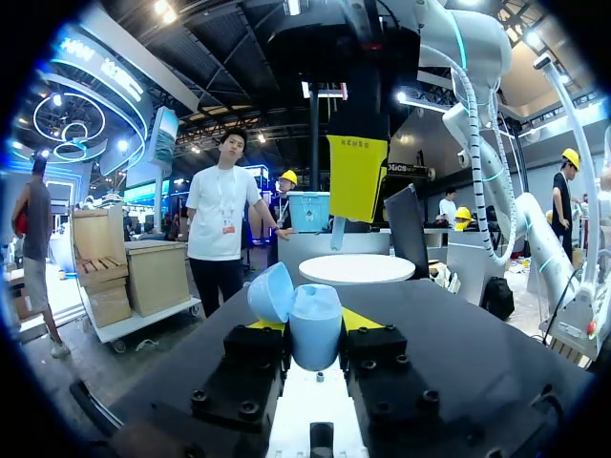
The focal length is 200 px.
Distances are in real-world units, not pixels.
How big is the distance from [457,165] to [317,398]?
4.82 m

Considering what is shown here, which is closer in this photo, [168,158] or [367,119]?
[367,119]

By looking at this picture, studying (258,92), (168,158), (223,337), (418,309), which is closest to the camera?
(223,337)

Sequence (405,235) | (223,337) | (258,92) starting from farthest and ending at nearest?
1. (258,92)
2. (405,235)
3. (223,337)

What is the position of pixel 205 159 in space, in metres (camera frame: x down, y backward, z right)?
(-2.494, -5.760, -3.678)

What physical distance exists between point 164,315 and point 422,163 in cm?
598.6

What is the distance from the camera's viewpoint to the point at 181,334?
1207 mm

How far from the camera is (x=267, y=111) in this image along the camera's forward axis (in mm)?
4880

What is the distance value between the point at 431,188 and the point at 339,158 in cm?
578.0

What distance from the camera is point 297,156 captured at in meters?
6.13

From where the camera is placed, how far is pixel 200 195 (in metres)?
1.07

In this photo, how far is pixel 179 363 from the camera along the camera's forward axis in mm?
216

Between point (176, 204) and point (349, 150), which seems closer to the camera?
point (349, 150)

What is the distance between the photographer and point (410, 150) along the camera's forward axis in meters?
5.18

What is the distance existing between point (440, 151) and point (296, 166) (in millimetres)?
4345

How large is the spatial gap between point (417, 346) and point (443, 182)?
524.0 cm

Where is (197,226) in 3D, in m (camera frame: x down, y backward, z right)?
(-0.042, -1.070, -0.711)

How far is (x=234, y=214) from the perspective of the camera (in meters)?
1.14

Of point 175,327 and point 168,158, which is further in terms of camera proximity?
point 168,158

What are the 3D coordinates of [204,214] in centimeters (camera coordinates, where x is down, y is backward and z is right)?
(-11.5, -106.7, -65.2)

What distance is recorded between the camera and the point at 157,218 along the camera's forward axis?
248.5 cm

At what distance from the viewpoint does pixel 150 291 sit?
1110 millimetres

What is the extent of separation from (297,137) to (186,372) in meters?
6.48
